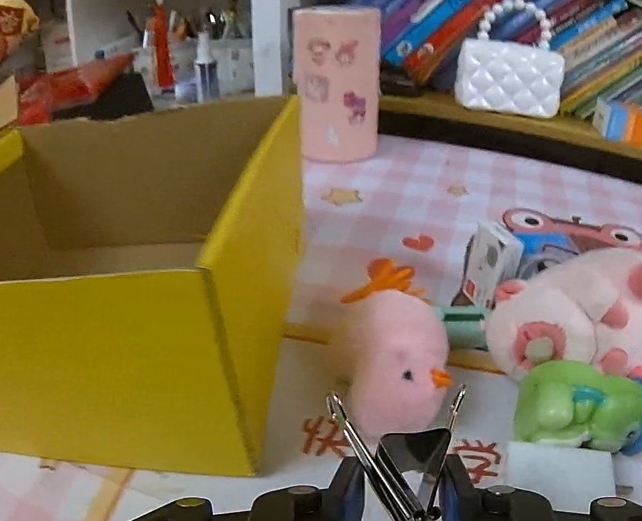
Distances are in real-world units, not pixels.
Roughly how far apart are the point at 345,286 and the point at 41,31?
864 mm

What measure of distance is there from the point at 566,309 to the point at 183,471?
205 mm

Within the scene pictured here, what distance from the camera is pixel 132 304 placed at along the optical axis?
0.551 feet

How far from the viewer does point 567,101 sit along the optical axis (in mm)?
560

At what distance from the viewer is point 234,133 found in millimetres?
365

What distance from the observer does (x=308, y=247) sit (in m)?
0.392

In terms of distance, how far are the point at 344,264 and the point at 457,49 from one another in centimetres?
38.4

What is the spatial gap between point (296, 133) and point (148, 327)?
19.8 cm

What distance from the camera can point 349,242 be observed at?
396mm

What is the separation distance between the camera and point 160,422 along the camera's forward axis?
204 millimetres

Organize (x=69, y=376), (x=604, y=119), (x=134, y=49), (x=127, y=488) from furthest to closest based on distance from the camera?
(x=134, y=49), (x=604, y=119), (x=127, y=488), (x=69, y=376)

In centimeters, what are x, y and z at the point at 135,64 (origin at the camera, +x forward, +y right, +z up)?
(75.1, -30.9, 32.5)

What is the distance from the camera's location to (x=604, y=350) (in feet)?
0.742

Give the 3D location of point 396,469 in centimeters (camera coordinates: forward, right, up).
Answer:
(11.8, 1.8, -5.2)

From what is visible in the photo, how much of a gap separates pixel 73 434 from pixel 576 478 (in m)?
0.234

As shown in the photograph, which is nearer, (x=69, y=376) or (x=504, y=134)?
(x=69, y=376)

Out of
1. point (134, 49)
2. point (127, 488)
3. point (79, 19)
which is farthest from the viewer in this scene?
point (134, 49)

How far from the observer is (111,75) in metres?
0.703

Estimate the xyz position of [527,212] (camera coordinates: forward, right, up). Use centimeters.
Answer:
(43.6, 18.5, 4.8)

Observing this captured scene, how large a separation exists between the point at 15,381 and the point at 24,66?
0.993 m

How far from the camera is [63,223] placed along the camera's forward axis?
39.9cm

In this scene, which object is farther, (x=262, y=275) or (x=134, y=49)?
(x=134, y=49)

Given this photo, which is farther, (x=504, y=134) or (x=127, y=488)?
(x=504, y=134)
